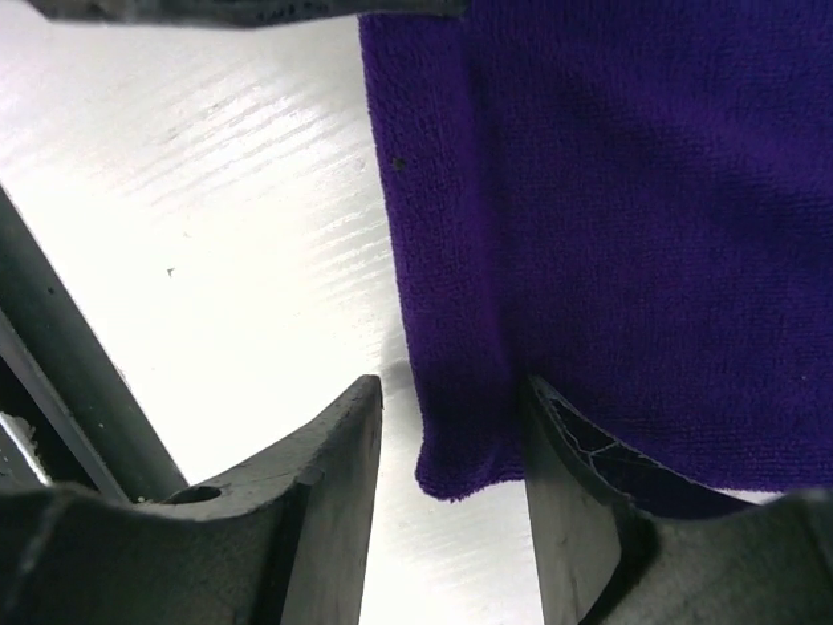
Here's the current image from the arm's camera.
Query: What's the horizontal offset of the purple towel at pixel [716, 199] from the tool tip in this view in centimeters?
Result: right by 6.1
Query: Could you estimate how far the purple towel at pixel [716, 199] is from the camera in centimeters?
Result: 13.1
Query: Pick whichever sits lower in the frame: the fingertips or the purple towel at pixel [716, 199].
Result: the fingertips
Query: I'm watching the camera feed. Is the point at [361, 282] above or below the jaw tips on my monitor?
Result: above
